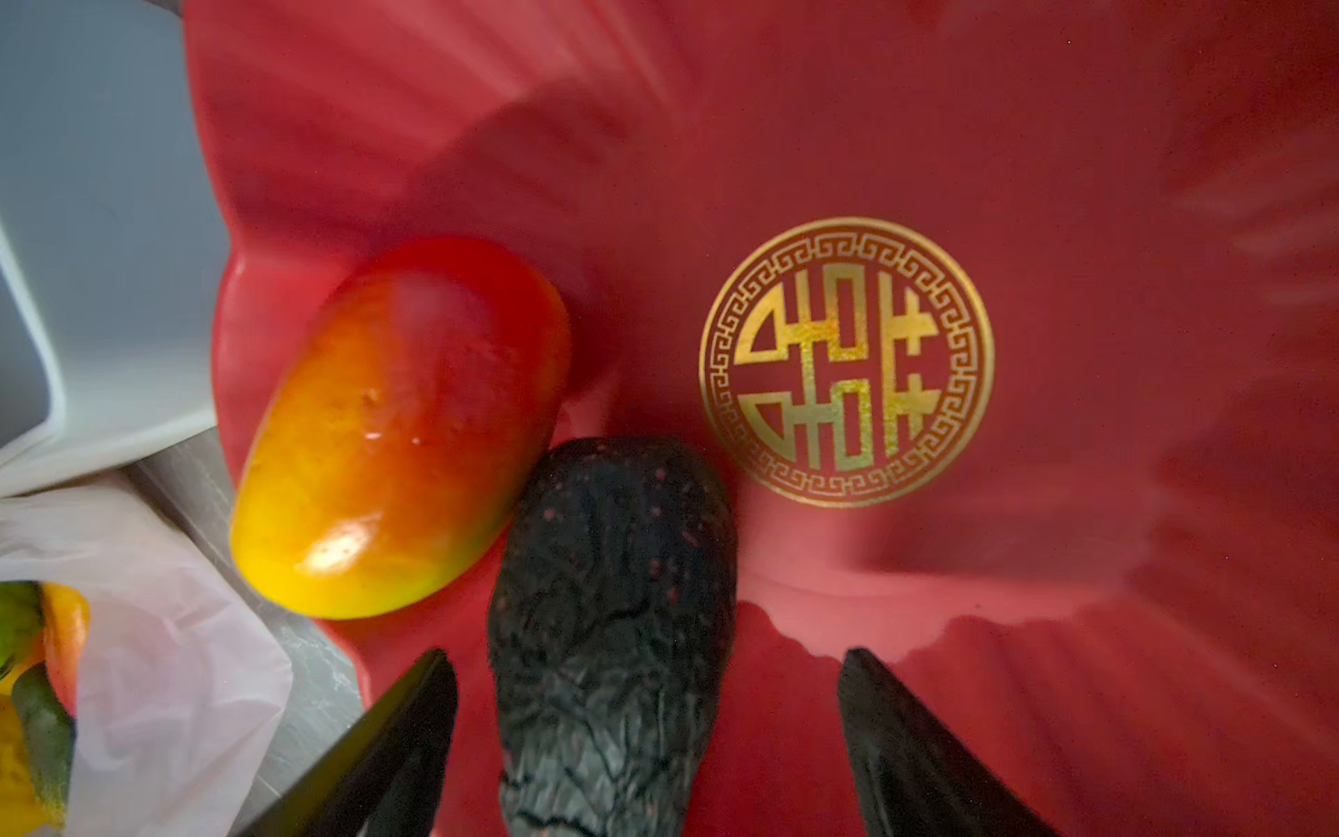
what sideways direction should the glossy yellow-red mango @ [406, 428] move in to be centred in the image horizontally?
right
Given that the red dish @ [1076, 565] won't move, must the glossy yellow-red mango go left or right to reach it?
right
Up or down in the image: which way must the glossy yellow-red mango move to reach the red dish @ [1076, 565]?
down
